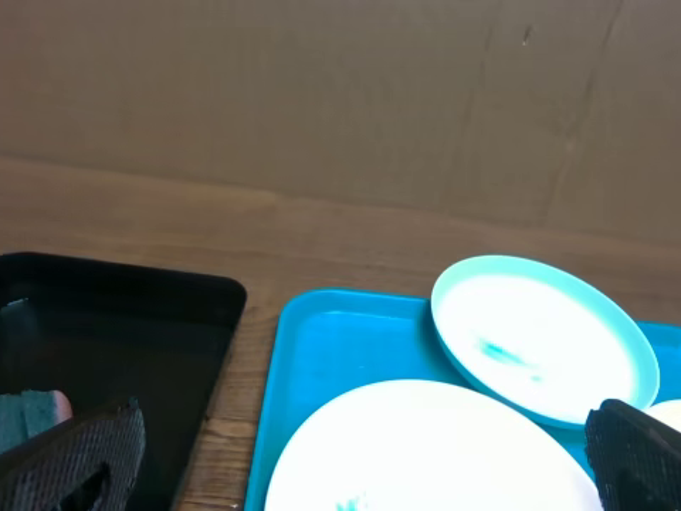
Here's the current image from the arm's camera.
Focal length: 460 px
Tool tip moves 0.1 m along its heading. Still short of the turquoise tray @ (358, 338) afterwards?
yes
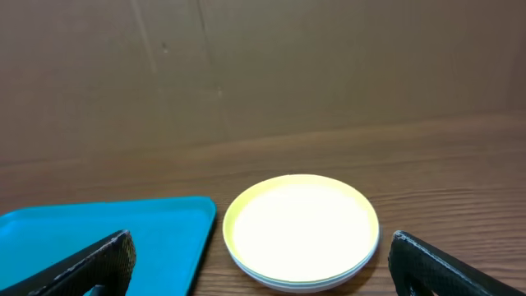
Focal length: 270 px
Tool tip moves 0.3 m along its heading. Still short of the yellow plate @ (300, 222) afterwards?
no
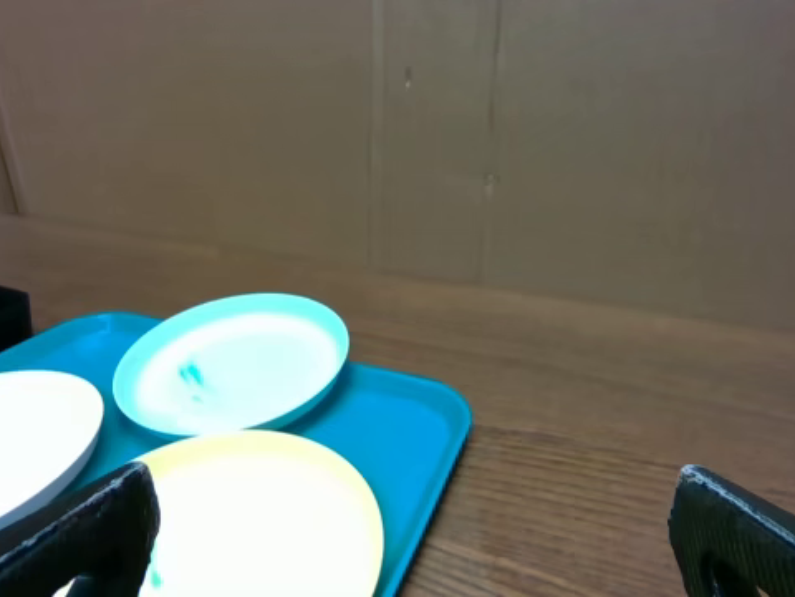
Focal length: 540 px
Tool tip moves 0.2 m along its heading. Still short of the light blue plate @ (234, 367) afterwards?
yes
